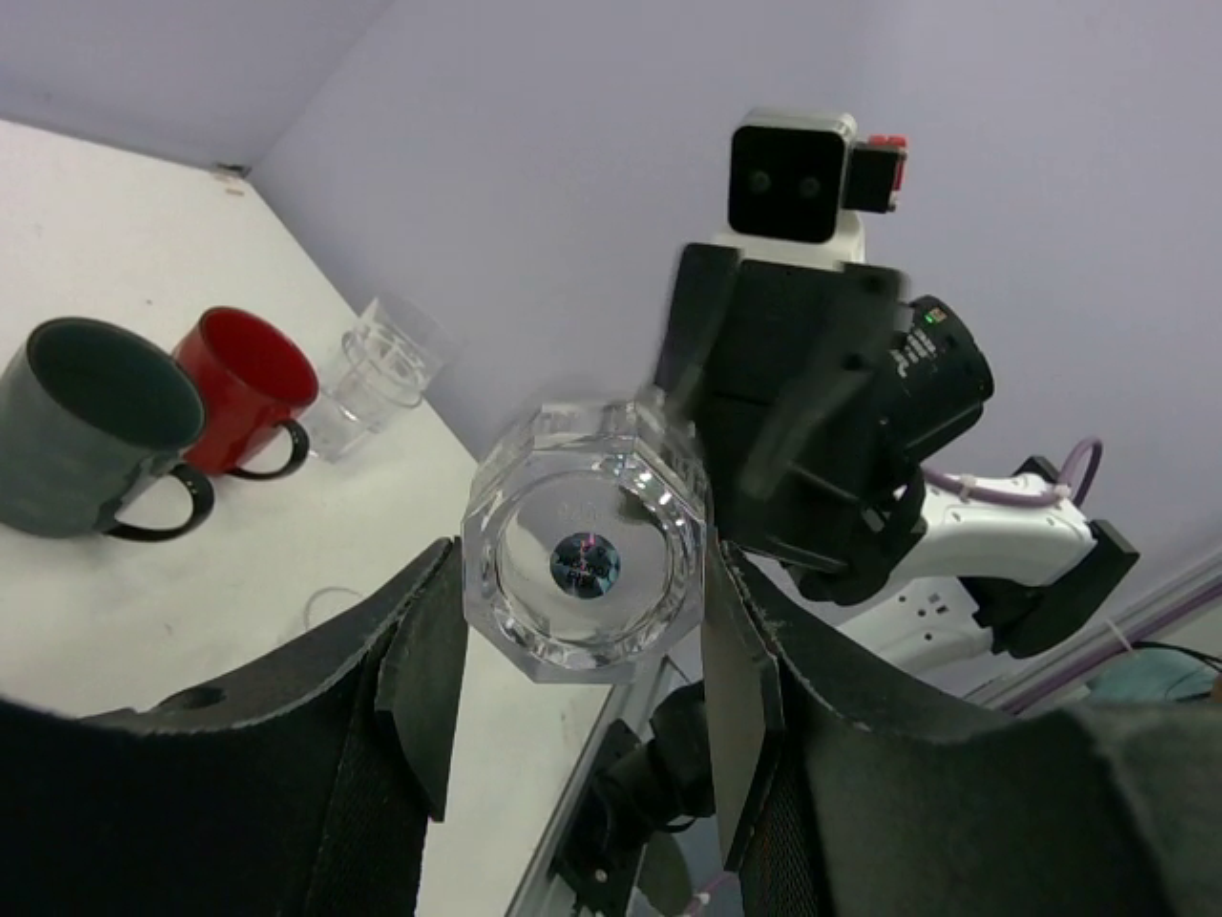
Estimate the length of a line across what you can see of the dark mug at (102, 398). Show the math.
Real size ≈ 11.5 cm
Endpoints: (102, 321), (102, 532)
Size in the image = 532 - 321 = 211 px
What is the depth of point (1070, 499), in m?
0.49
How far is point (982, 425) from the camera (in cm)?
76.6
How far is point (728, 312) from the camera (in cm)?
24.2
